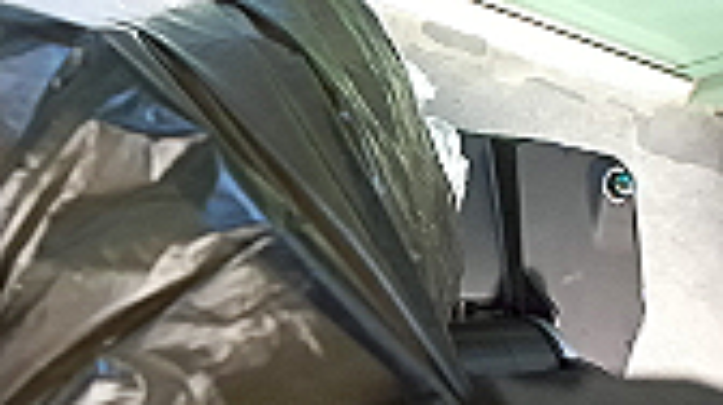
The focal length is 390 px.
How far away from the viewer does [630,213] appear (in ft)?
1.948

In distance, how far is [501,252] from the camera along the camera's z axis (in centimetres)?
57.1

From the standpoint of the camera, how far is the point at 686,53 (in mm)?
1044

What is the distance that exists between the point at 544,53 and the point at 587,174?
1.481 feet

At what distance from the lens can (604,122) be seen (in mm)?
976

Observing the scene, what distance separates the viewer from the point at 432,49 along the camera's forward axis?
831 mm

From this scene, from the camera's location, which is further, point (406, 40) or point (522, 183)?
point (406, 40)

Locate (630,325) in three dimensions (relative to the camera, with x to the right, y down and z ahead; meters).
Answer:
(0.395, 0.180, 0.572)

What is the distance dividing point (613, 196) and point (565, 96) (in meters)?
0.436

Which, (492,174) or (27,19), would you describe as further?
(492,174)

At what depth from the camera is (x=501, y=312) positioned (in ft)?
1.807

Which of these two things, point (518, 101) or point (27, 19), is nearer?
point (27, 19)

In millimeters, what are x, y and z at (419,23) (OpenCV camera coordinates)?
(122, -376, 820)

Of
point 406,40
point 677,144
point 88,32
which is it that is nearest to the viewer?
point 88,32

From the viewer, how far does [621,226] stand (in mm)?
591

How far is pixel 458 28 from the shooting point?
846 millimetres

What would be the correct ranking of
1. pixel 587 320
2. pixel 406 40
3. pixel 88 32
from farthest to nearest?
pixel 406 40
pixel 587 320
pixel 88 32

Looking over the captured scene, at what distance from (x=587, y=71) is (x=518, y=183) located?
58.3 cm

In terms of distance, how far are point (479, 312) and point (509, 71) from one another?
0.593m

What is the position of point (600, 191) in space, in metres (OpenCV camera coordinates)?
(0.363, -0.017, 0.593)

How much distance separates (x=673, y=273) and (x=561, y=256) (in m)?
0.741

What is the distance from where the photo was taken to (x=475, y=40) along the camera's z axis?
0.859 meters

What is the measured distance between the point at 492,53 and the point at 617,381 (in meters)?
0.876
